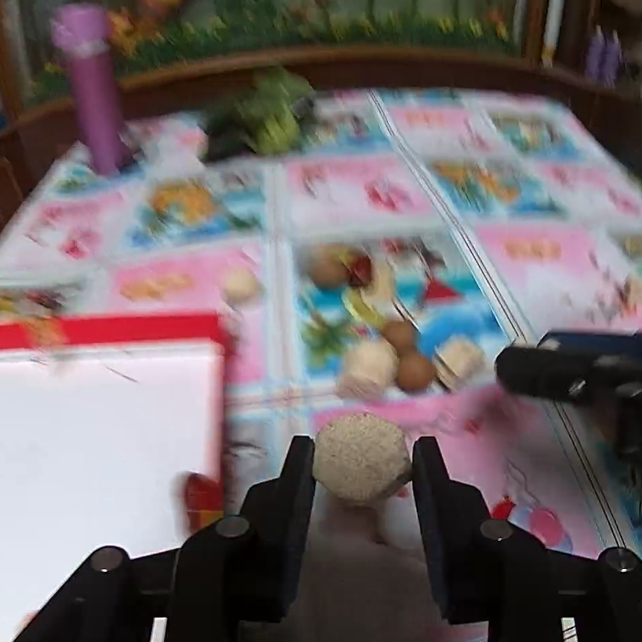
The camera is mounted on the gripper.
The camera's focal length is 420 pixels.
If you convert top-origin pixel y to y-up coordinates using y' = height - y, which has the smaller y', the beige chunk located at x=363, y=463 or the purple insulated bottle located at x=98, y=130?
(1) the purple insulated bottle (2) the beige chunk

2

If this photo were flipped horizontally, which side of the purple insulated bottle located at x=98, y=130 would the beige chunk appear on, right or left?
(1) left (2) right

1

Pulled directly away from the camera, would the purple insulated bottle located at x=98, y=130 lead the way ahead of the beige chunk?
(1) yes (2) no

1

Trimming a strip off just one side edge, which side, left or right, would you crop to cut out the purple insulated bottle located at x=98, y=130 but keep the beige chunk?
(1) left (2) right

1

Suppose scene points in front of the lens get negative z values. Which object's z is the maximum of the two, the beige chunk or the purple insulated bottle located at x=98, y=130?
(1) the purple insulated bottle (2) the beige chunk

2

